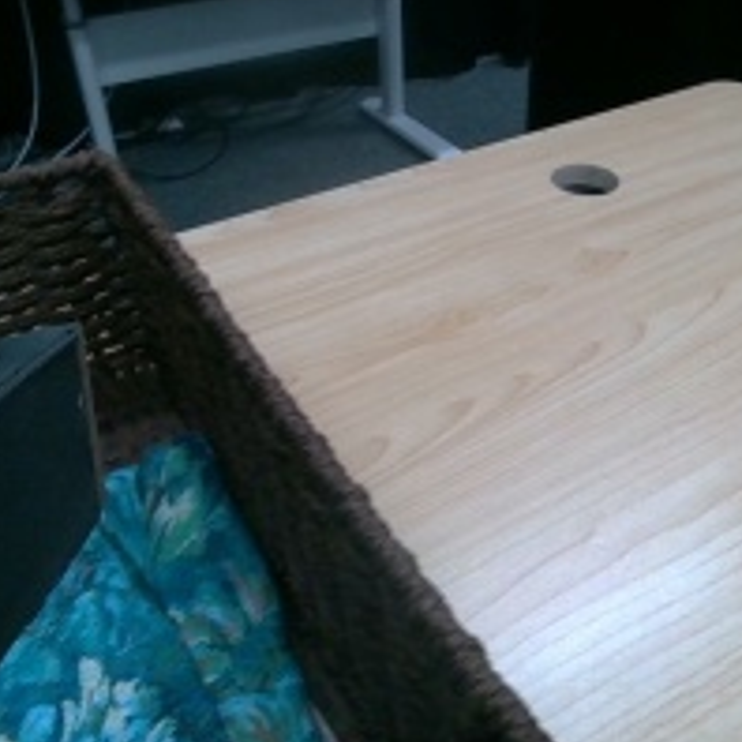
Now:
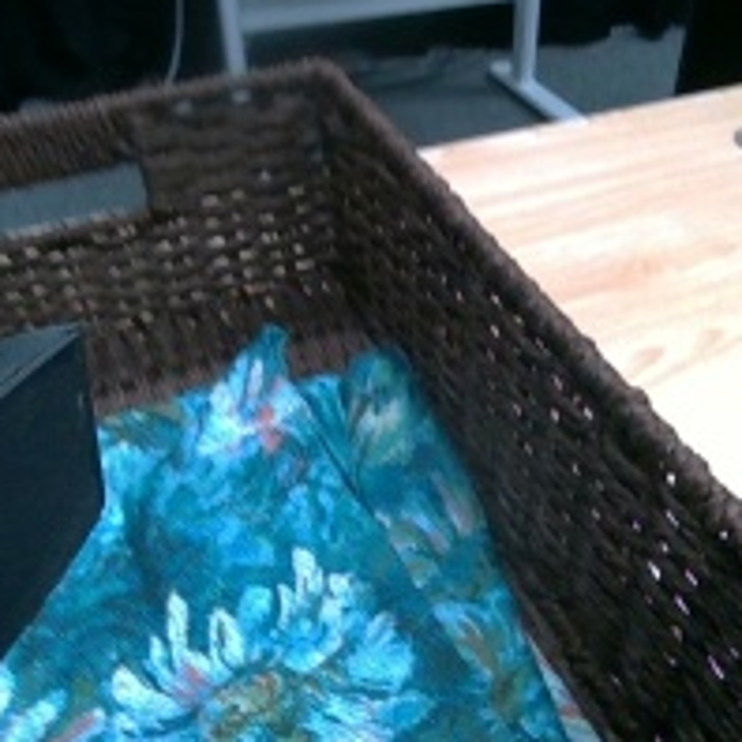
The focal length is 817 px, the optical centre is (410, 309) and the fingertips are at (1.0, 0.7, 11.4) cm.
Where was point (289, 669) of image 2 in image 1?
out of view
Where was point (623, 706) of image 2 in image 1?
out of view
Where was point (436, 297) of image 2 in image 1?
[212, 386]
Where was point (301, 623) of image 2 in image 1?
[83, 740]
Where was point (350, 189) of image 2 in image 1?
[139, 275]
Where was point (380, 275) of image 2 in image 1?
[177, 359]
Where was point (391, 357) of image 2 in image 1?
[187, 444]
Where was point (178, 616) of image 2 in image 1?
out of view
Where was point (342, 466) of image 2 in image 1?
[137, 564]
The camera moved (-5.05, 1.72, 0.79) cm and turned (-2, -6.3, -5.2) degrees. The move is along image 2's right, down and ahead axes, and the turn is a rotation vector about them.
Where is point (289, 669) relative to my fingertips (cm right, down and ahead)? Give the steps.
Same point in image 1: out of view, so can't triangulate
Depth: about 24.1 cm
Right of the camera = (x - centre x) * depth / focal length = (289 - 410) * 24.1 / 817 = -3.6 cm
Down from the camera = (y - centre y) * depth / focal length = (669 - 309) * 24.1 / 817 = 10.6 cm
From the fingertips = (right, down, depth) - fingertips = (-3.6, 10.6, 24.1) - (1.0, 0.7, 11.4) = (-4.6, 9.9, 12.7) cm
Would the fingertips close on that exact spot? no
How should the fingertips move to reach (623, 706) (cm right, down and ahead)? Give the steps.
Same point in image 1: out of view, so can't triangulate
Depth: about 24.5 cm
Right of the camera = (x - centre x) * depth / focal length = (623 - 410) * 24.5 / 817 = 6.4 cm
Down from the camera = (y - centre y) * depth / focal length = (706 - 309) * 24.5 / 817 = 11.9 cm
From the fingertips = (right, down, depth) - fingertips = (6.4, 11.9, 24.5) - (1.0, 0.7, 11.4) = (5.4, 11.2, 13.1) cm
Would the fingertips close on that exact spot? no
